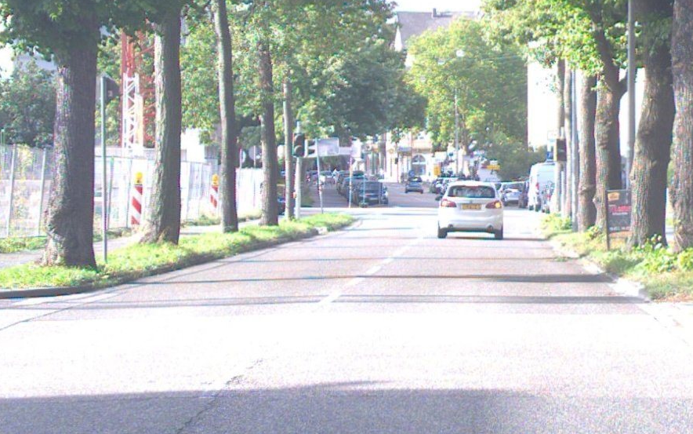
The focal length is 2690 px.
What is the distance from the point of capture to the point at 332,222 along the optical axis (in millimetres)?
78534

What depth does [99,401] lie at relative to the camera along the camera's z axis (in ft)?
53.9

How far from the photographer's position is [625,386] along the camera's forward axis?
55.0ft

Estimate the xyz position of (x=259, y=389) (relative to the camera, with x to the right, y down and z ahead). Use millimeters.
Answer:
(-534, 1059, 16635)

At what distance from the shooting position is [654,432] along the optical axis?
1417 centimetres

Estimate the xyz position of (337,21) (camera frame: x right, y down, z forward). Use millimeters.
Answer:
(-241, -5322, 73830)

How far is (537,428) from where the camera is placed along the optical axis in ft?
47.1

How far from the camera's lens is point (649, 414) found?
49.6 feet

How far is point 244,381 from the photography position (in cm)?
1740

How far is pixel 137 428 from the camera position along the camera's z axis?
14.6 meters

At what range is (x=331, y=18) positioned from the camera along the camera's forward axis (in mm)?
73367
